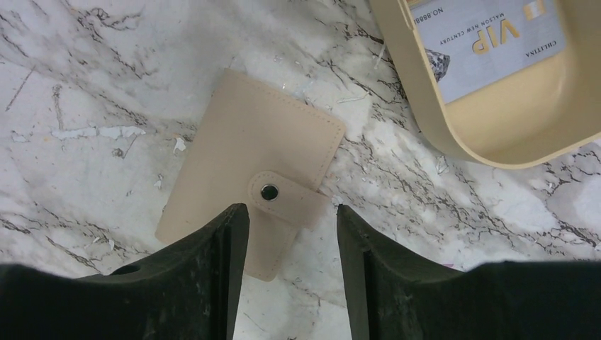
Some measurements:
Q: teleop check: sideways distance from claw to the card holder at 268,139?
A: Left: 1.4 centimeters.
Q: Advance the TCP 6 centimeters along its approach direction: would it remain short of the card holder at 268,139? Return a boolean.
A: False
